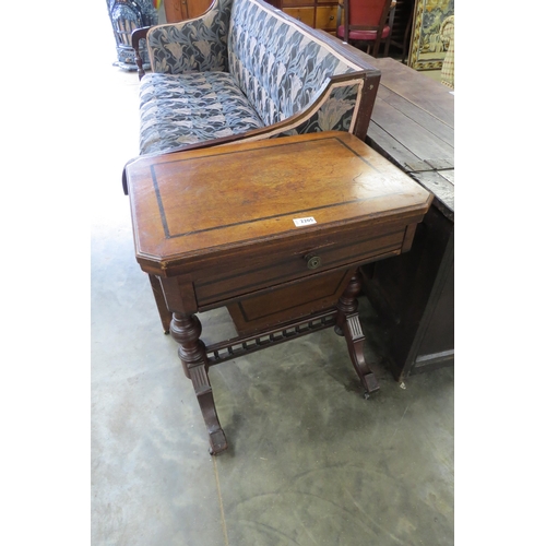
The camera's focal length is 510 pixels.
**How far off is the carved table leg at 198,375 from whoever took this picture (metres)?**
1.37 meters

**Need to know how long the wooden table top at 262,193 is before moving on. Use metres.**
0.63 meters

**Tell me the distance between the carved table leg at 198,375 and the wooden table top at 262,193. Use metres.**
0.54 meters

